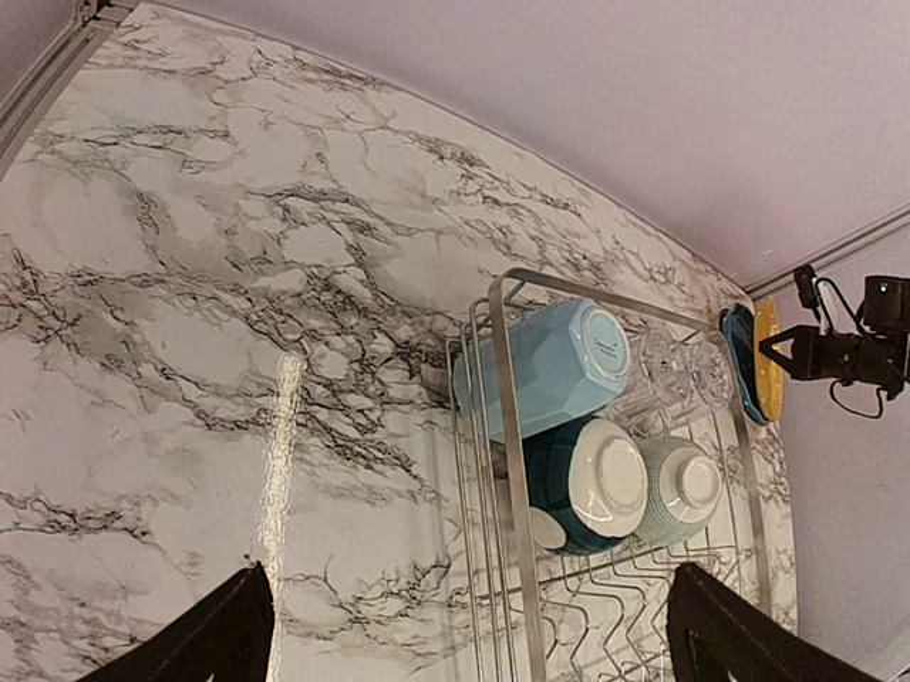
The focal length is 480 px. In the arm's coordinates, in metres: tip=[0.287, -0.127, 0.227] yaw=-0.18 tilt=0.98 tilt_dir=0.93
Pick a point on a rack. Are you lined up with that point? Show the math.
Rack: pixel (555, 618)
Going straight down, the gripper lands at: (274, 558)
Error right in the image ≈ 0.230 m
Error up in the image ≈ -0.053 m
Image right, in the arm's axes = (cos(yaw), sin(yaw)) = (cos(-0.18), sin(-0.18)) = (0.984, -0.179)
Image up, in the arm's axes = (-sin(yaw), cos(yaw)) = (0.179, 0.984)
Move = error right × image right + error up × image up = 0.230 × (0.984, -0.179) + (-0.053) × (0.179, 0.984) = (0.217, -0.093) m
Goal = tip + move = (0.287, -0.127) + (0.217, -0.093) = (0.504, -0.220) m
Length of the move = √(0.217² + (-0.093)²) = 0.236 m
Lined up (within 0.02 m)? 0.236 ≥ 0.02, so no
